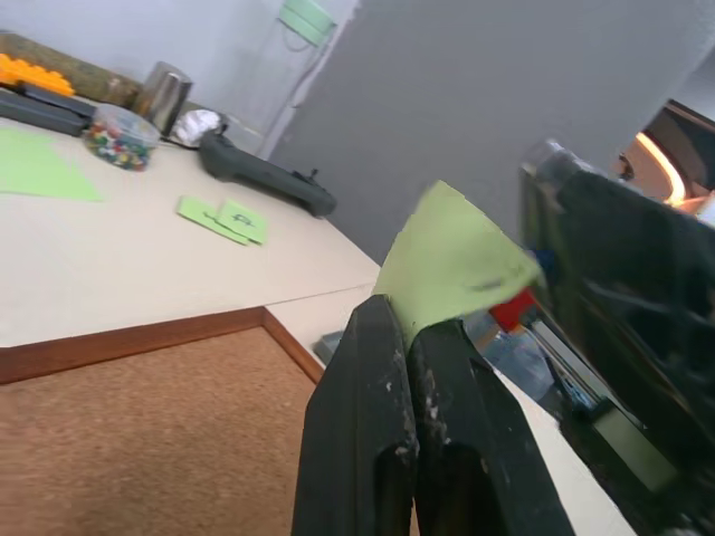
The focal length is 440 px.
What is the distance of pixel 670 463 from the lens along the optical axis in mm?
83

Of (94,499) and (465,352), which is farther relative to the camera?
(94,499)

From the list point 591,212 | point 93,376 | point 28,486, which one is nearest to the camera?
point 591,212

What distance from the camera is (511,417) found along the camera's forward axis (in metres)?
0.062

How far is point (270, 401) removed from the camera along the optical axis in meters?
0.264

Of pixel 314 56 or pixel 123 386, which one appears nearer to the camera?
pixel 123 386

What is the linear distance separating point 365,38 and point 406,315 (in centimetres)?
84.2

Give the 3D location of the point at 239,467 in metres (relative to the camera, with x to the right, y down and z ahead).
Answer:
(-0.057, 0.095, 0.212)

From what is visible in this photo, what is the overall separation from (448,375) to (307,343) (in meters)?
0.309

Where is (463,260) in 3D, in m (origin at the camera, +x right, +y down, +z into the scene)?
(0.019, -0.002, 0.081)

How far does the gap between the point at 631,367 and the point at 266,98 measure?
28.18 inches

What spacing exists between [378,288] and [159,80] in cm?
56.2

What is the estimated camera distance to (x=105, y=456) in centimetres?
17.9

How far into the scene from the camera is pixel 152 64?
1.977 feet

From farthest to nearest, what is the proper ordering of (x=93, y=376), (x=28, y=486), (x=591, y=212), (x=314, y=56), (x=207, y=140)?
(x=314, y=56) > (x=207, y=140) > (x=93, y=376) > (x=28, y=486) > (x=591, y=212)

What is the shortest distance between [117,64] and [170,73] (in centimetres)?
8.4

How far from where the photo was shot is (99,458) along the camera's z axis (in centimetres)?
17.7

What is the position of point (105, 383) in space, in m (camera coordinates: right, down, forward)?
(-0.119, 0.054, 0.207)

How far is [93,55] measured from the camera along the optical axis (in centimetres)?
53.5

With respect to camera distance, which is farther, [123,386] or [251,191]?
[251,191]

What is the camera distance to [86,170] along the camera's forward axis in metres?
0.398

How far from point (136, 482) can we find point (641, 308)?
0.191 meters

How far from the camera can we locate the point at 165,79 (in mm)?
544
